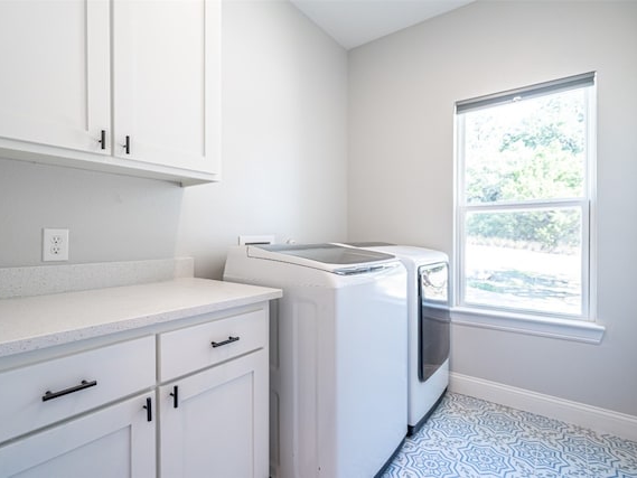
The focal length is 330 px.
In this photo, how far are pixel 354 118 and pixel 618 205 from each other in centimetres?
188

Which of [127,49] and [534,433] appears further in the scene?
[534,433]

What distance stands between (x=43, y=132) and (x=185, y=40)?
26.0 inches

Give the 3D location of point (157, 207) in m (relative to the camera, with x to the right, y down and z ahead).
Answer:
(-0.76, -0.15, 1.55)

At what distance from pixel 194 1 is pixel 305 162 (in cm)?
123

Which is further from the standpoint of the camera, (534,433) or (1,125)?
(534,433)

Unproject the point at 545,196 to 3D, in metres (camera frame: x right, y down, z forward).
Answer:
(1.42, -0.27, 2.09)

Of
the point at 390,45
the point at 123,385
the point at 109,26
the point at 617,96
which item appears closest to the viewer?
the point at 123,385

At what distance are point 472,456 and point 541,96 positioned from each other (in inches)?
83.7

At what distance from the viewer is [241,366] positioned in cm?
119

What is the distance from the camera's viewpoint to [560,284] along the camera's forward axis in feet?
6.73

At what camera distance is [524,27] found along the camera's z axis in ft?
6.88

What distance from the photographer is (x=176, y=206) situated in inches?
64.2

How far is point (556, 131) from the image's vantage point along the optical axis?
2061mm

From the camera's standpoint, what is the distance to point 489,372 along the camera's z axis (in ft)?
7.33

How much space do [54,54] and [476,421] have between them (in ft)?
8.50

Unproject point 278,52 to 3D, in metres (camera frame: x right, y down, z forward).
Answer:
(-0.27, -1.23, 2.19)

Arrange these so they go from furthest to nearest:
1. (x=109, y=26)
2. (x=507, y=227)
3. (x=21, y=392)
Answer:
1. (x=507, y=227)
2. (x=109, y=26)
3. (x=21, y=392)

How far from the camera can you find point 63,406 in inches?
30.2

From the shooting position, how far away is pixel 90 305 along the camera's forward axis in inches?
40.9

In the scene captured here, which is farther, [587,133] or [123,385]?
[587,133]

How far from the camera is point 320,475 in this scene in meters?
1.28

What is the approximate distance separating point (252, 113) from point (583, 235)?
209 cm
